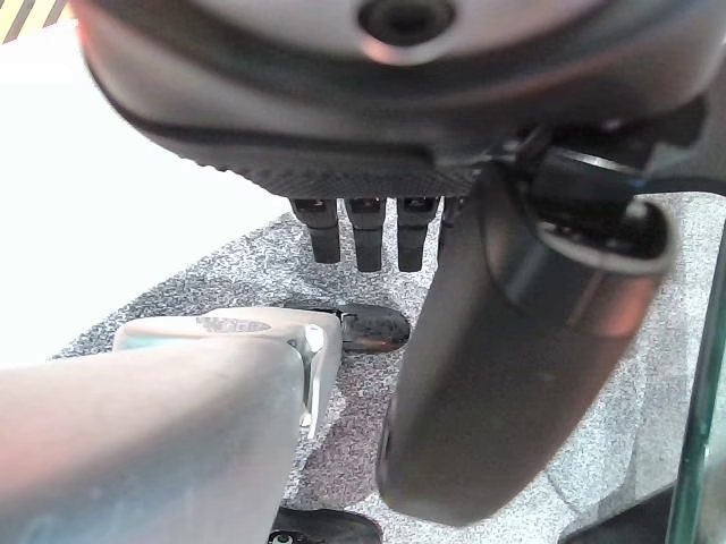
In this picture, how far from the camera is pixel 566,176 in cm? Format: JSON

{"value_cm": 5.7}

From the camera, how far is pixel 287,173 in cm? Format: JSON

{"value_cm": 7.3}

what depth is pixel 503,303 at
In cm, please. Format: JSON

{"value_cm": 6.5}

